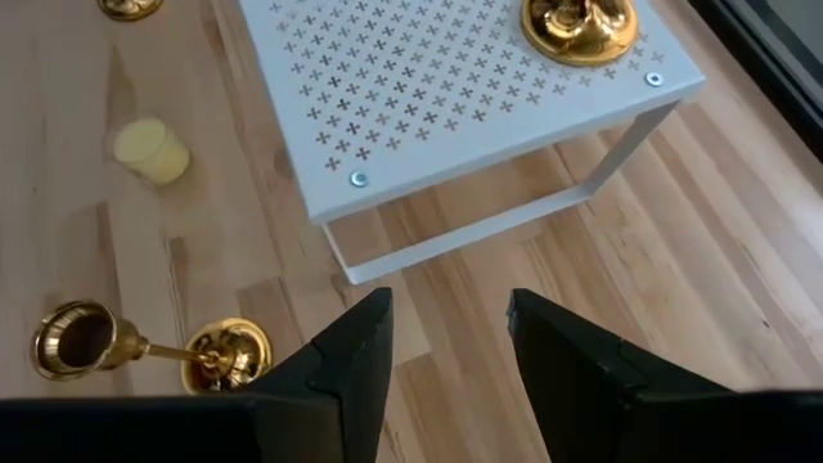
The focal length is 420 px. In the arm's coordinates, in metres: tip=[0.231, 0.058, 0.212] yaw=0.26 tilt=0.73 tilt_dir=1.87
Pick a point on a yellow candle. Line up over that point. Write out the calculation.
Yellow candle: pixel (149, 149)
Going straight down, the gripper lands at: (441, 364)
Gap right in the image ≈ -0.238 m
Gap up in the image ≈ 0.163 m
Image right, in the arm's axes = (cos(yaw), sin(yaw)) = (cos(0.26), sin(0.26)) = (0.966, 0.257)
Image up, in the arm's axes = (-sin(yaw), cos(yaw)) = (-0.257, 0.966)
Move = gap right × image right + gap up × image up = -0.238 × (0.966, 0.257) + 0.163 × (-0.257, 0.966) = (-0.272, 0.096) m
New position = tip + move = (0.231, 0.058) + (-0.272, 0.096) = (-0.041, 0.154) m
Distance to move = √((-0.272)² + 0.096²) = 0.288 m
Already lined up (within 0.02 m)? 0.288 ≥ 0.02, so no
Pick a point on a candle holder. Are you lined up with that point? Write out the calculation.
Candle holder: pixel (581, 31)
Going straight down, the gripper lands at: (441, 364)
Gap right in the image ≈ 0.076 m
Gap up in the image ≈ 0.164 m
Image right, in the arm's axes = (cos(yaw), sin(yaw)) = (cos(0.26), sin(0.26)) = (0.966, 0.257)
Image up, in the arm's axes = (-sin(yaw), cos(yaw)) = (-0.257, 0.966)
Move = gap right × image right + gap up × image up = 0.076 × (0.966, 0.257) + 0.164 × (-0.257, 0.966) = (0.031, 0.178) m
New position = tip + move = (0.231, 0.058) + (0.031, 0.178) = (0.262, 0.236) m
Distance to move = √(0.031² + 0.178²) = 0.181 m
Lined up (within 0.02 m)? 0.181 ≥ 0.02, so no
